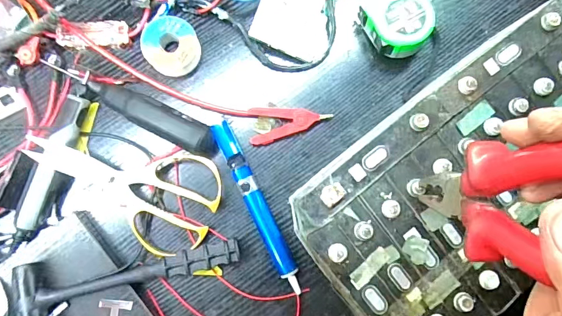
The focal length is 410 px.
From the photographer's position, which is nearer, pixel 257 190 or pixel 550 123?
pixel 550 123

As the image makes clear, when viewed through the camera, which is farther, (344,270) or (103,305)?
(103,305)

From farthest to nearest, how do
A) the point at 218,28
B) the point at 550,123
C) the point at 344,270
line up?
the point at 218,28, the point at 344,270, the point at 550,123

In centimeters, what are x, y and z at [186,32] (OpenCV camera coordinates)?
(-9.5, -12.7, 42.0)

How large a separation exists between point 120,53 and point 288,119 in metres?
0.186

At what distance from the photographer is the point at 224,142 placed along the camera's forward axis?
42.2 centimetres

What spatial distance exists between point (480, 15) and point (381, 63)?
12.6 centimetres

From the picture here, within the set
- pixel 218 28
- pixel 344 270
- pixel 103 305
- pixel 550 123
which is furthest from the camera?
pixel 218 28

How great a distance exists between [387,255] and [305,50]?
0.227 meters

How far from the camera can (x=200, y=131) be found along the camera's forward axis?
399mm

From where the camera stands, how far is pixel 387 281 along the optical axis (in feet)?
1.087

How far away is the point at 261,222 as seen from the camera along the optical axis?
41.4 centimetres

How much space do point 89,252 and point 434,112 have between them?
34.9 cm

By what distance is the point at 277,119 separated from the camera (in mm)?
434

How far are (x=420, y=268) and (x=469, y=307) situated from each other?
4.7cm

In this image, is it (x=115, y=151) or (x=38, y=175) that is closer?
(x=38, y=175)

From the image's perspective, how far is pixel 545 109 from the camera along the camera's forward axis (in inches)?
7.21

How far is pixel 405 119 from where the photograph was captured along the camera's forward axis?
0.341 m

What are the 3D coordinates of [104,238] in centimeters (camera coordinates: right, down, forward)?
(-17.6, 8.1, 42.0)

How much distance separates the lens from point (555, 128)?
7.07 inches

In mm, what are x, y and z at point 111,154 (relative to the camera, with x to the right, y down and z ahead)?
(-180, -4, 448)

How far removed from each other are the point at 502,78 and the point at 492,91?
1.5cm

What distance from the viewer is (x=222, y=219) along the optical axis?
0.431m
